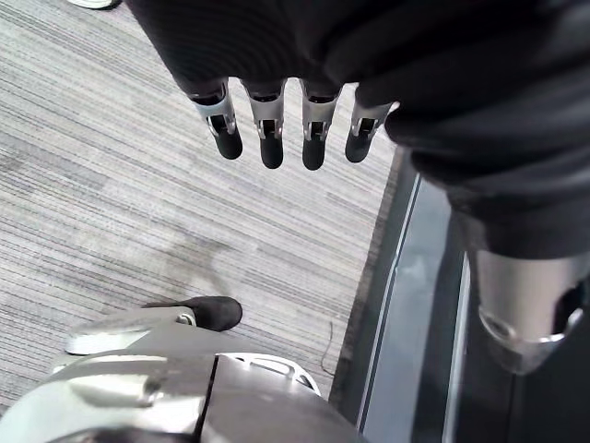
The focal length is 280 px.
(1) At what distance from the camera does point x=8, y=35 appear? Measure in millimeters. A rough figure will do.
Solution: 524 millimetres
(2) At what distance from the camera does point x=164, y=199 appear? Measure in millimeters. A rough figure will do.
Solution: 563 millimetres
(3) At what distance from the camera does point x=552, y=293 appear? Measure in millimeters. A rough figure will do.
Solution: 69 millimetres
(4) At what distance from the camera does point x=171, y=141 appear? Measure in millimeters. A rough figure will do.
Solution: 588 millimetres
(5) At what distance from the camera does point x=10, y=49 appear? Measure in millimeters. A rough figure will do.
Solution: 521 millimetres
(6) At what distance from the camera does point x=100, y=24 appear? Measure in millimeters. A rough figure will do.
Solution: 585 millimetres
